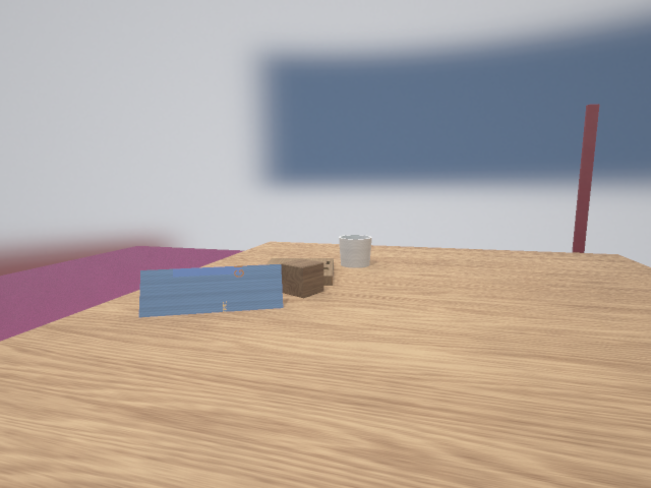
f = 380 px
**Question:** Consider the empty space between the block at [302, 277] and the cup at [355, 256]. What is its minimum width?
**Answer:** 13.0 cm

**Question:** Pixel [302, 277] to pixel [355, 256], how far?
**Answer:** 18.0 cm

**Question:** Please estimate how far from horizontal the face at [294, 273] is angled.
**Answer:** 90°

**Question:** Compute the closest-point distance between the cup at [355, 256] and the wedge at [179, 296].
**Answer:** 20.0 cm

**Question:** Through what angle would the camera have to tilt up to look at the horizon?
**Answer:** 9°

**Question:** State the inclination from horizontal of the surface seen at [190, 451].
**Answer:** 0°

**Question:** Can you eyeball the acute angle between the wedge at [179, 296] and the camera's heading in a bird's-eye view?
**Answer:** 80°

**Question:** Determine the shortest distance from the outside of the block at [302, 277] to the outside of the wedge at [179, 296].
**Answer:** 2.7 cm

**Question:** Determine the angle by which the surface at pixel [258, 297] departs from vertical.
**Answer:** 24°

